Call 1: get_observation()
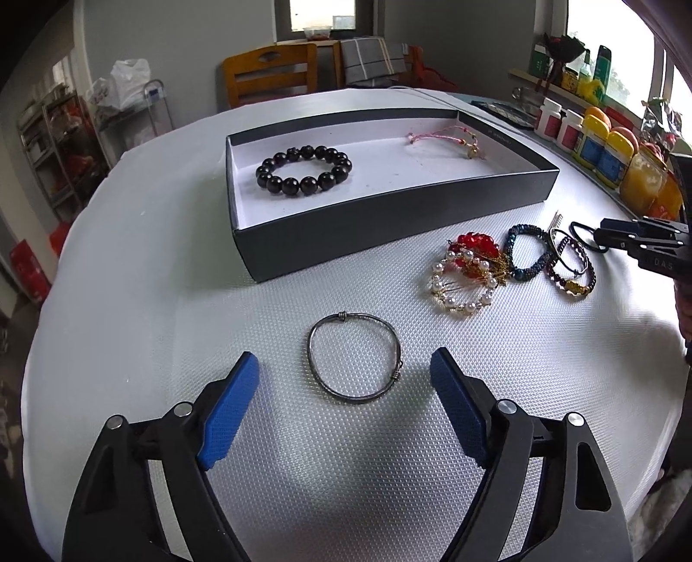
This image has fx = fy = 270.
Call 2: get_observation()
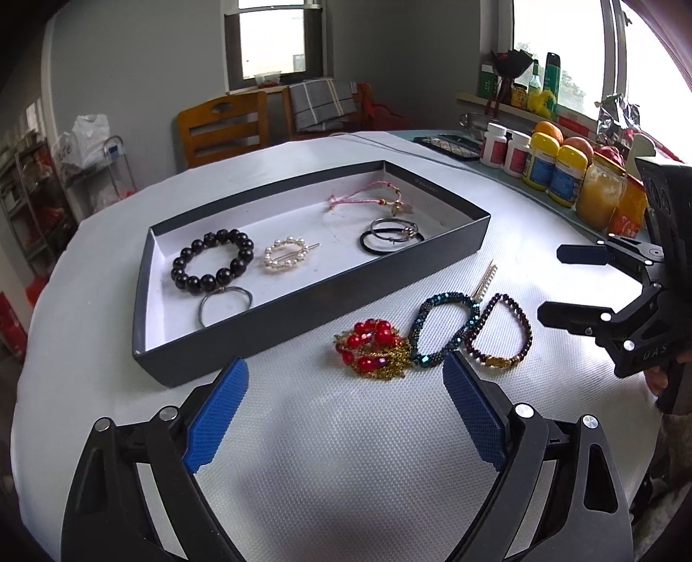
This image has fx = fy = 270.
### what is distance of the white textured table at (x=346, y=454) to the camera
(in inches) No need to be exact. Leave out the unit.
5

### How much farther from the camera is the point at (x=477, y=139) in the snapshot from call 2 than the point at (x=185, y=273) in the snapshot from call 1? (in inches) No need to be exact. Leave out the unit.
20

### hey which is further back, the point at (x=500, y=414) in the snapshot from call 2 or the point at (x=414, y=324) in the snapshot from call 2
point at (x=414, y=324) in the snapshot from call 2

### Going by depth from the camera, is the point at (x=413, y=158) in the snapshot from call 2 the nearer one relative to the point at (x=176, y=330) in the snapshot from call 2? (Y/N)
N

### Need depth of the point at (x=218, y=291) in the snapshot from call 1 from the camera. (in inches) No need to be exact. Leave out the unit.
6

